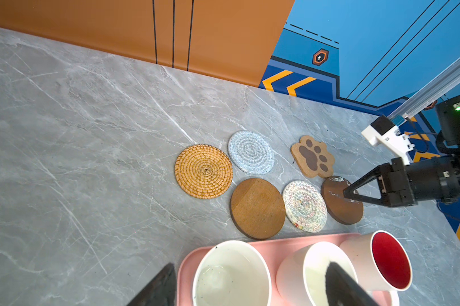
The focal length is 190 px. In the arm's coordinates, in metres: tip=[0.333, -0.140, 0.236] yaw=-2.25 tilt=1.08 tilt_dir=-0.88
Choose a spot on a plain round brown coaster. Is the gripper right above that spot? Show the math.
Plain round brown coaster: at (257, 206)
Going straight down, the gripper lands at: (193, 291)
Offset right in the image: about 0.094 m
Offset up in the image: about 0.125 m
Image right, in the arm's axes = (cos(yaw), sin(yaw)) = (cos(-2.25), sin(-2.25)) = (-0.628, -0.778)
Image up, in the arm's axes = (-sin(yaw), cos(yaw)) = (0.778, -0.628)
Move = offset right * image right + offset up * image up = 0.094 * (-0.628, -0.778) + 0.125 * (0.778, -0.628) = (0.038, -0.152) m
Target = tip + move = (0.333, -0.140) + (0.038, -0.152) = (0.371, -0.292) m
Length of the move = sqrt(0.038^2 + (-0.152)^2) = 0.157 m
Lined up (within 0.02 m)? 0.157 >= 0.02, so no
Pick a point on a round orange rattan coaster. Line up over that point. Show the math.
Round orange rattan coaster: at (203, 167)
Going straight down, the gripper lands at: (193, 291)
Offset right in the image: about -0.012 m (as if seen from straight overhead; perspective puts the point's pixel right of the landing spot)
Offset up in the image: about 0.185 m
Image right, in the arm's axes = (cos(yaw), sin(yaw)) = (cos(-2.25), sin(-2.25)) = (-0.628, -0.778)
Image up, in the arm's axes = (-sin(yaw), cos(yaw)) = (0.778, -0.628)
Move = offset right * image right + offset up * image up = -0.012 * (-0.628, -0.778) + 0.185 * (0.778, -0.628) = (0.151, -0.107) m
Target = tip + move = (0.333, -0.140) + (0.151, -0.107) = (0.484, -0.247) m
Length of the move = sqrt(0.151^2 + (-0.107)^2) = 0.185 m
Lined up before the move (within 0.02 m)? 0.185 >= 0.02, so no
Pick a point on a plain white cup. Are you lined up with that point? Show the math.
Plain white cup: at (301, 273)
Going straight down, the gripper lands at: (193, 291)
Offset right in the image: about 0.112 m
Offset up in the image: about 0.014 m
Image right, in the arm's axes = (cos(yaw), sin(yaw)) = (cos(-2.25), sin(-2.25)) = (-0.628, -0.778)
Image up, in the arm's axes = (-sin(yaw), cos(yaw)) = (0.778, -0.628)
Move = offset right * image right + offset up * image up = 0.112 * (-0.628, -0.778) + 0.014 * (0.778, -0.628) = (-0.059, -0.096) m
Target = tip + move = (0.333, -0.140) + (-0.059, -0.096) = (0.274, -0.236) m
Length of the move = sqrt((-0.059)^2 + (-0.096)^2) = 0.113 m
Lined up (within 0.02 m)? 0.113 >= 0.02, so no
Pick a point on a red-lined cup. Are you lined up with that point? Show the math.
Red-lined cup: at (393, 272)
Going straight down, the gripper lands at: (193, 291)
Offset right in the image: about 0.328 m
Offset up in the image: about 0.025 m
Image right, in the arm's axes = (cos(yaw), sin(yaw)) = (cos(-2.25), sin(-2.25)) = (-0.628, -0.778)
Image up, in the arm's axes = (-sin(yaw), cos(yaw)) = (0.778, -0.628)
Move = offset right * image right + offset up * image up = 0.328 * (-0.628, -0.778) + 0.025 * (0.778, -0.628) = (-0.187, -0.271) m
Target = tip + move = (0.333, -0.140) + (-0.187, -0.271) = (0.146, -0.411) m
Length of the move = sqrt((-0.187)^2 + (-0.271)^2) = 0.329 m
Lined up (within 0.02 m)? 0.329 >= 0.02, so no
